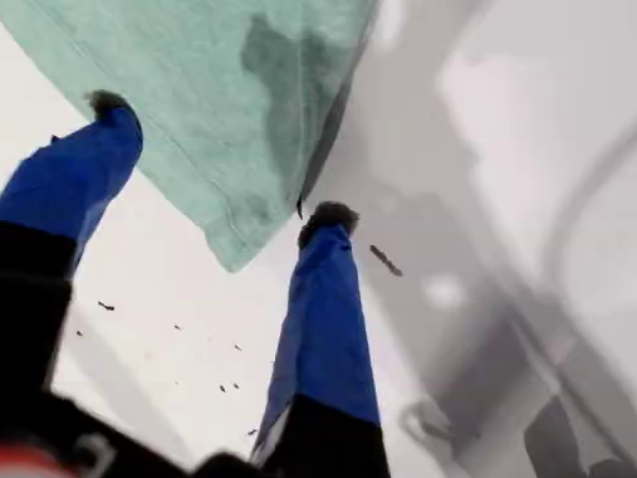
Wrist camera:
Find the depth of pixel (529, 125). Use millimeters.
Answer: 185
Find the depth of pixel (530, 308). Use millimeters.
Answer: 204
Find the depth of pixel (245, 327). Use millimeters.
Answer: 264
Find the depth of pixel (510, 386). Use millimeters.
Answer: 217
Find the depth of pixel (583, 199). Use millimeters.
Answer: 185
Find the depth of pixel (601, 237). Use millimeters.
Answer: 187
